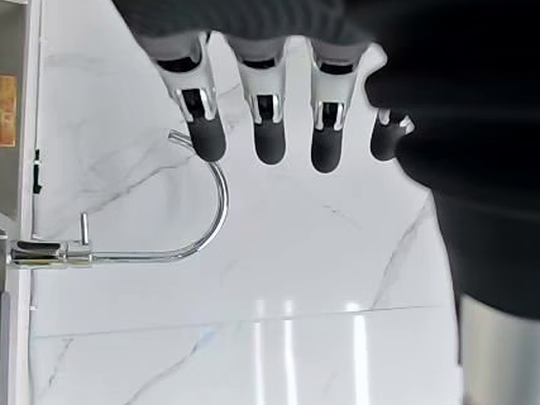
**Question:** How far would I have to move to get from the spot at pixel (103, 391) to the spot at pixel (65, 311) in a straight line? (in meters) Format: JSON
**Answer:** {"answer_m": 0.156}

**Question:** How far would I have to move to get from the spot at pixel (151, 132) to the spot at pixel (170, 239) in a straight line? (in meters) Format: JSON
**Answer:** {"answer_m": 0.217}

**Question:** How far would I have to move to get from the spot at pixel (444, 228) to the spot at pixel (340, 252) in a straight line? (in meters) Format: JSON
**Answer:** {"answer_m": 0.871}

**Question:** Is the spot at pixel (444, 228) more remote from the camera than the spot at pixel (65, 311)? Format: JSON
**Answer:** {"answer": false}

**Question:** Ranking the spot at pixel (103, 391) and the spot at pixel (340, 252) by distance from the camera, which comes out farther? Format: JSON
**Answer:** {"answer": "spot at pixel (340, 252)"}

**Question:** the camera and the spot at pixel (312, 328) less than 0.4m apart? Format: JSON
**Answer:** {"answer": false}

